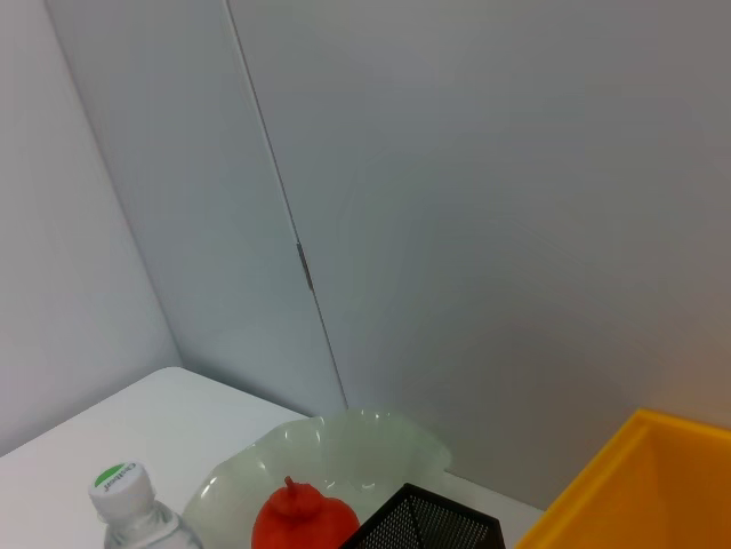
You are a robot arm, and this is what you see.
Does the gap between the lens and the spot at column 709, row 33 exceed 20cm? yes
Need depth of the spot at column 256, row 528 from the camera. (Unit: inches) It's 21.1in away.
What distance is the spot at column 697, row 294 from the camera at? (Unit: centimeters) 37.9cm, roughly.
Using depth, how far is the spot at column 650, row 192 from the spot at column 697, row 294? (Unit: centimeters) approx 6.1cm
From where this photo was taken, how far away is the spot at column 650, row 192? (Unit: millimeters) The camera is 374mm from the spot at column 650, row 192.
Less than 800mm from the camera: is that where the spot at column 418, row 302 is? yes
